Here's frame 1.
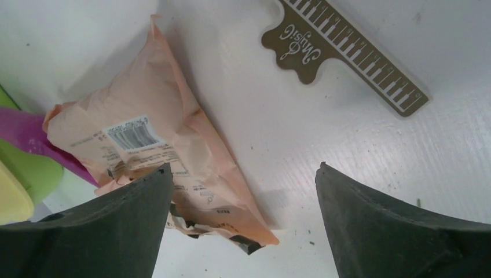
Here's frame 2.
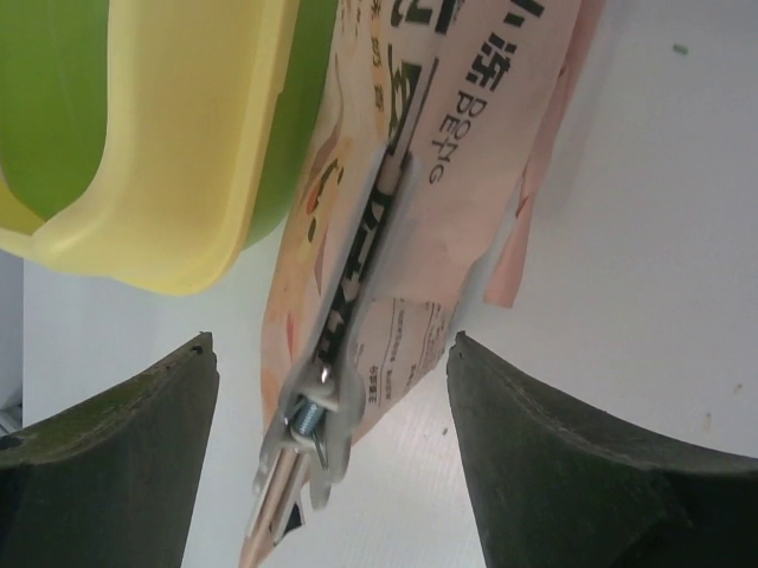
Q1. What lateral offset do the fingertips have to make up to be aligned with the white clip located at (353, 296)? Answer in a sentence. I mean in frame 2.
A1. To be in line with the white clip located at (353, 296), the fingertips should slide 0.6 cm to the right.

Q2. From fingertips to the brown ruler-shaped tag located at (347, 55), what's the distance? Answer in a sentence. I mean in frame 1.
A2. Measured from the fingertips, the brown ruler-shaped tag located at (347, 55) is 8.9 cm away.

